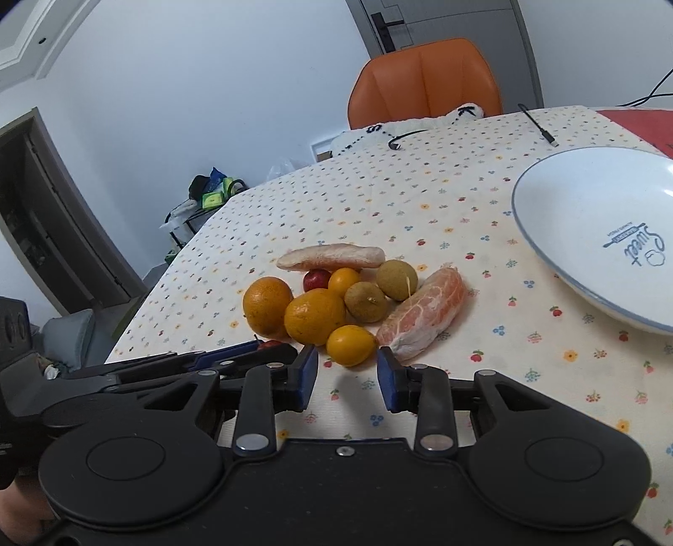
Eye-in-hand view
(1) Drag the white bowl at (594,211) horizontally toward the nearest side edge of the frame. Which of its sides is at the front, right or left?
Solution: right
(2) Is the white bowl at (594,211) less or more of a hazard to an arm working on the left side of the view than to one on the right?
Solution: less
